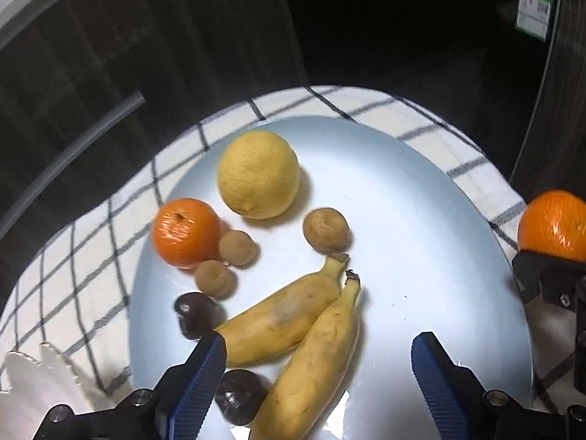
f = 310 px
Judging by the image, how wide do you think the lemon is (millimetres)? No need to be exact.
54 mm
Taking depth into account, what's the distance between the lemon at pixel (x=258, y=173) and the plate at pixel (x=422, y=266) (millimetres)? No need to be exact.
111 mm
